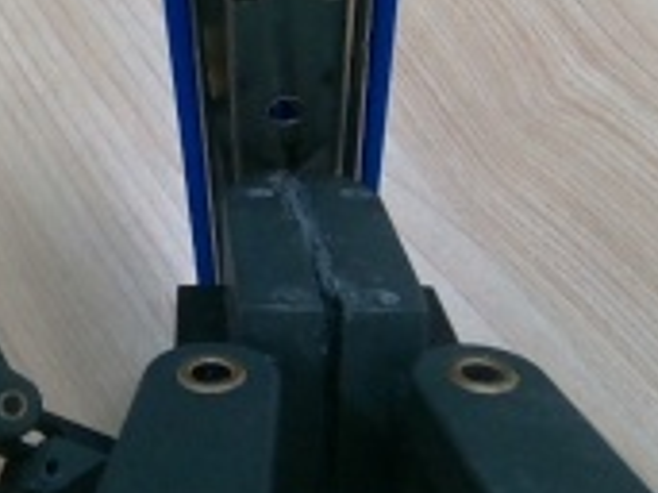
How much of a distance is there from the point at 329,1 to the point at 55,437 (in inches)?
3.19

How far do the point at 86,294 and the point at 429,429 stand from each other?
0.464ft

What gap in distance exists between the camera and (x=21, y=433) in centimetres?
12.7

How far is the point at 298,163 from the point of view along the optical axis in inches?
4.59

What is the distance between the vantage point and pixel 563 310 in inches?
7.92

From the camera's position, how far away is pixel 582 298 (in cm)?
20.3

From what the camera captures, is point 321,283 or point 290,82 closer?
point 321,283

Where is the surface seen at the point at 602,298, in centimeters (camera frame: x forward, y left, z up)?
(20.3, -6.2, -1.2)

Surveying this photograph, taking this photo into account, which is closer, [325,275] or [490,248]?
[325,275]

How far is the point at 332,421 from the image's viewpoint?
0.08 meters

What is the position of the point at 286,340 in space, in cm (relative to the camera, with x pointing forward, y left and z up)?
(7.9, 0.4, -0.9)

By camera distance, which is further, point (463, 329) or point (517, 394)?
point (463, 329)

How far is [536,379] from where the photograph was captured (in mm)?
75

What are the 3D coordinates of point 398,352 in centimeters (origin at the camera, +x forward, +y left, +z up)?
(8.0, -0.6, -1.0)

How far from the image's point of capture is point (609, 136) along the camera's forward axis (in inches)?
8.88

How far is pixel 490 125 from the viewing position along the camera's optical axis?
22.6 centimetres

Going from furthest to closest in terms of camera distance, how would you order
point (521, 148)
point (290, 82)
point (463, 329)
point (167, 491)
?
1. point (521, 148)
2. point (463, 329)
3. point (290, 82)
4. point (167, 491)

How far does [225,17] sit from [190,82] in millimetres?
11

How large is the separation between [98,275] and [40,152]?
0.04 metres

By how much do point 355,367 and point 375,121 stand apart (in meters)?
0.04

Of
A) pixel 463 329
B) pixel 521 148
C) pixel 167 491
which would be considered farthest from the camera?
pixel 521 148

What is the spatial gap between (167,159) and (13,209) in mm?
41

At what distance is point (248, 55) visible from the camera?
0.10 m
